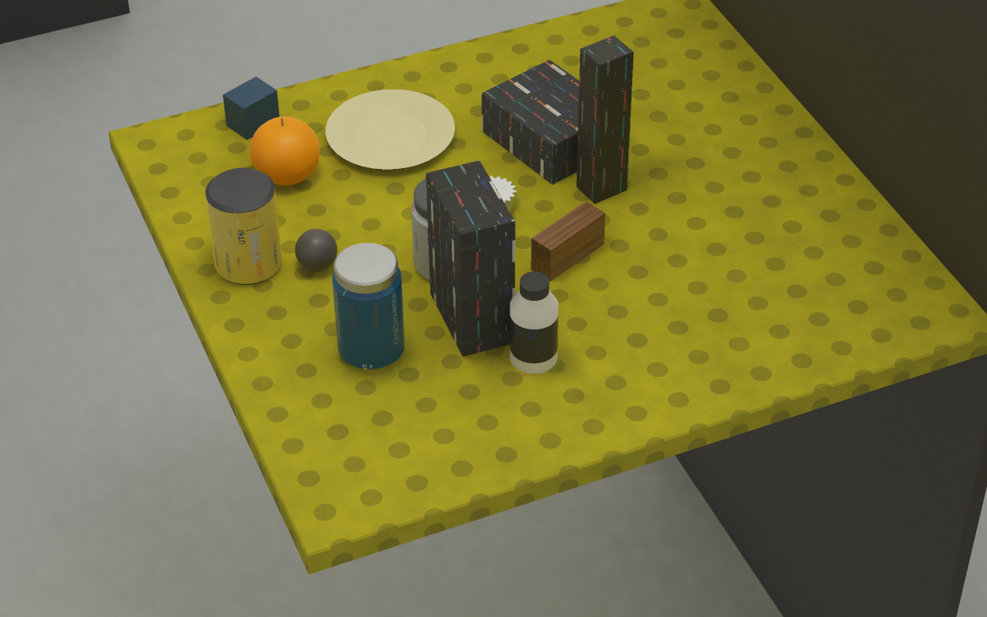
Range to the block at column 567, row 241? 2.2 m
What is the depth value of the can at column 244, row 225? 2.2 m
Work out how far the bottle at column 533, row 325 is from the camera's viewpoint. 2.1 m
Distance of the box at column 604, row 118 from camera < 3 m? Yes
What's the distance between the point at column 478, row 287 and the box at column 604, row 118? 0.3 m
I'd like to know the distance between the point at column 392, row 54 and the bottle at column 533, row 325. 2.0 m
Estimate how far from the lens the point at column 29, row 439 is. 3.2 m
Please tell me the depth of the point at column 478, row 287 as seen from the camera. 2.1 m
